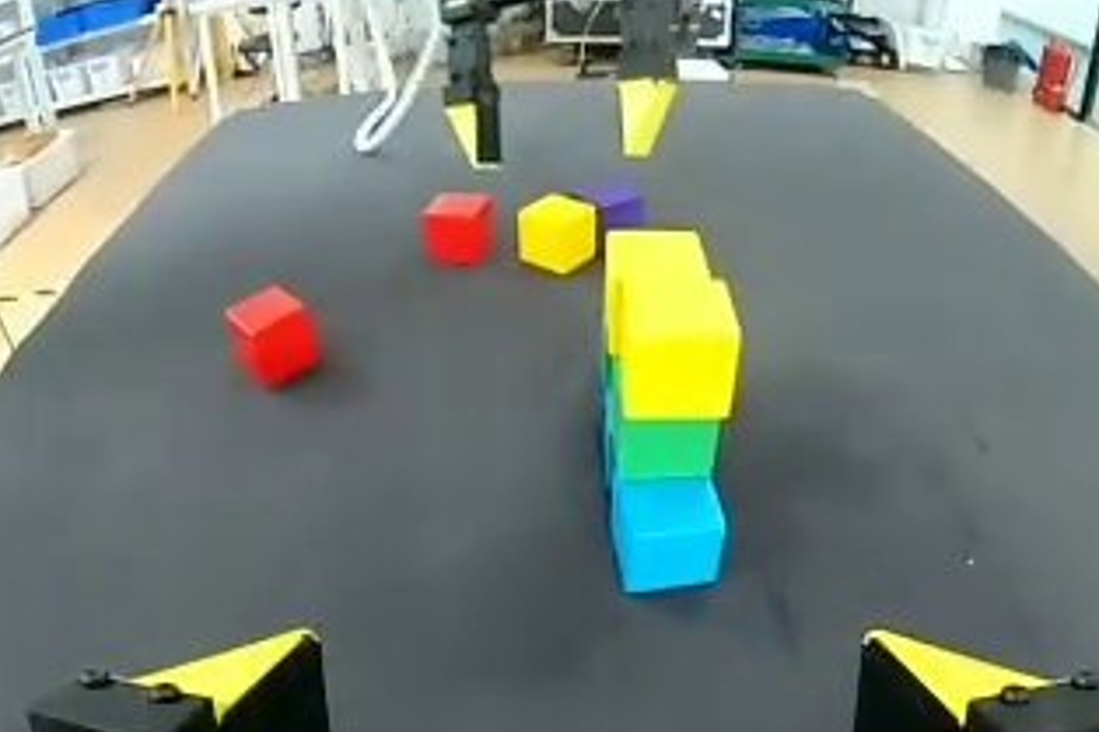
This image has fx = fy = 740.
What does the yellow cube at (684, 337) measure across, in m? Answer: Roughly 0.031 meters
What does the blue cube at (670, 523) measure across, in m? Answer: Roughly 0.034 meters
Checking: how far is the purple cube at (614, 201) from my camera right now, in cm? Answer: Roughly 39.8 centimeters
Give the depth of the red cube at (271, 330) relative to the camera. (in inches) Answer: Roughly 11.8 inches
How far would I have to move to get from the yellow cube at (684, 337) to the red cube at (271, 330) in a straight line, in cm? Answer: Roughly 20.1 centimeters
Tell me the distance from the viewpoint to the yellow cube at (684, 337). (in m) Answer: Roughly 0.194 meters
